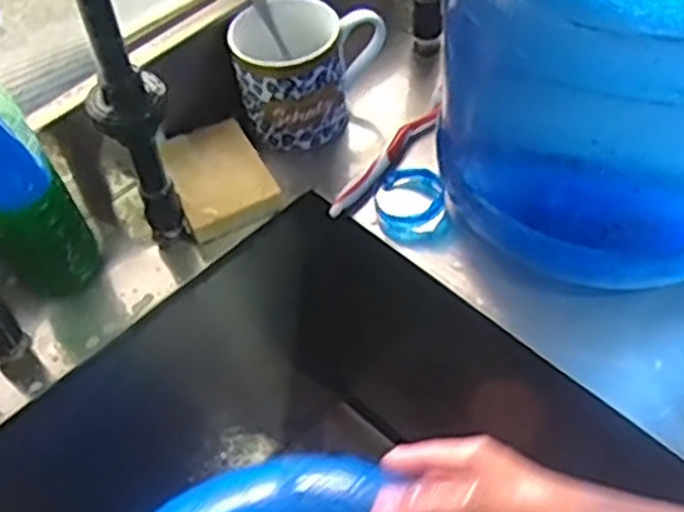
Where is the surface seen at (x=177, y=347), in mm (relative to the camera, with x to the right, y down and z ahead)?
(-193, 107, 978)

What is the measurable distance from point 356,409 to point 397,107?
1.155 feet

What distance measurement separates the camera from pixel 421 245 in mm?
658

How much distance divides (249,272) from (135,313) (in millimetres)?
350

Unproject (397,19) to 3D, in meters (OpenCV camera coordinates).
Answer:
(0.056, -0.236, 0.831)

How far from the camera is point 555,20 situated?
48.6 cm

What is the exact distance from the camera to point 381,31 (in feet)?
2.336

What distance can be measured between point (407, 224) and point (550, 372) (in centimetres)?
16.2

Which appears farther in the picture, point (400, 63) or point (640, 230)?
point (400, 63)

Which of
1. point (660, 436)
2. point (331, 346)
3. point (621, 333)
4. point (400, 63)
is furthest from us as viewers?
point (331, 346)

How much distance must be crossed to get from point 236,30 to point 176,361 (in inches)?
17.18

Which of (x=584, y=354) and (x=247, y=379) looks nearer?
(x=584, y=354)

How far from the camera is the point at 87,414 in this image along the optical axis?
0.930 m

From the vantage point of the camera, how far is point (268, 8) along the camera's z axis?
27.62 inches

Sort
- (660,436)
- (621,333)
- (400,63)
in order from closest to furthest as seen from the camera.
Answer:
1. (660,436)
2. (621,333)
3. (400,63)

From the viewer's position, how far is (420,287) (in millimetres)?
650

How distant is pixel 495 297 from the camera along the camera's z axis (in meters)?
0.615

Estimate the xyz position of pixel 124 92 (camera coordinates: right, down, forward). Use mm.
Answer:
(-144, -109, 555)

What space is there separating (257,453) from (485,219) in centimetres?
45.8

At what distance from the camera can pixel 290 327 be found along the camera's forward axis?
3.241 ft

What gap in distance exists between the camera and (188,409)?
0.969 meters

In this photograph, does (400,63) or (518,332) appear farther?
(400,63)

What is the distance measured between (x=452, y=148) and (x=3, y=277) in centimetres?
36.3
